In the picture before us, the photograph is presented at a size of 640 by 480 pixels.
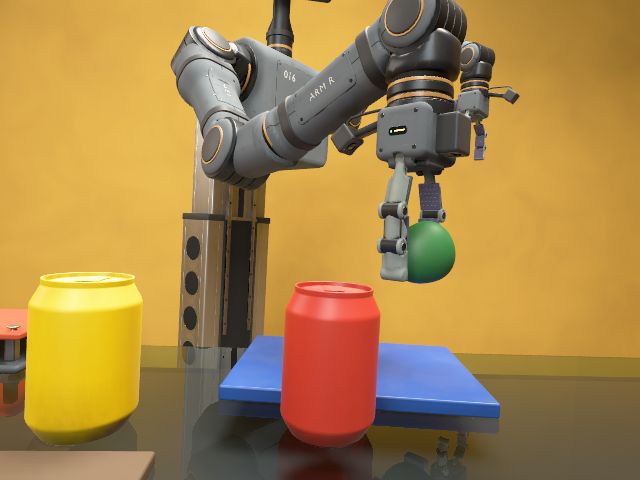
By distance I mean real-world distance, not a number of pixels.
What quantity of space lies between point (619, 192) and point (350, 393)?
90.01 inches

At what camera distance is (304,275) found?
6.218 feet

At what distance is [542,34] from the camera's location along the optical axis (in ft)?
6.428

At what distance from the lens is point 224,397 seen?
330mm

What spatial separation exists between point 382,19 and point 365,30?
0.026 meters

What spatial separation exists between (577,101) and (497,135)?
1.405 feet

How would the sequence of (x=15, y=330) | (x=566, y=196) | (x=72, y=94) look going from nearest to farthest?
(x=15, y=330), (x=72, y=94), (x=566, y=196)

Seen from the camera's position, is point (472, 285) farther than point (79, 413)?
Yes

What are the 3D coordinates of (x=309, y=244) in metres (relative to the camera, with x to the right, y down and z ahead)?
(-0.048, 0.020, 1.893)

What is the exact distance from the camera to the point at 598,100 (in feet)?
6.541

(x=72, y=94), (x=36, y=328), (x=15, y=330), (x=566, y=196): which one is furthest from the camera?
(x=566, y=196)

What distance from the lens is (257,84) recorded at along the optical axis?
2.800 ft

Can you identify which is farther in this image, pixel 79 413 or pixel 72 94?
pixel 72 94

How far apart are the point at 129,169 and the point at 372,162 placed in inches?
42.19

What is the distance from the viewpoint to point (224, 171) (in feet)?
1.912

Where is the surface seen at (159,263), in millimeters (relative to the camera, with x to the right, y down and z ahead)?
(-706, 103, 1837)

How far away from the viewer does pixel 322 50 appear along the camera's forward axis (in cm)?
187.1

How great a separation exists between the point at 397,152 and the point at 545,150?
6.284 feet

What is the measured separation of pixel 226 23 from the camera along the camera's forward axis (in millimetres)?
1831

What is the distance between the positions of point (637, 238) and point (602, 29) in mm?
1014

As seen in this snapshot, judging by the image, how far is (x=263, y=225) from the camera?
44.21 inches

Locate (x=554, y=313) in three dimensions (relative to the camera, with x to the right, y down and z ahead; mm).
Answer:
(1126, 353, 2007)

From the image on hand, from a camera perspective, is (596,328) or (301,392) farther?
(596,328)
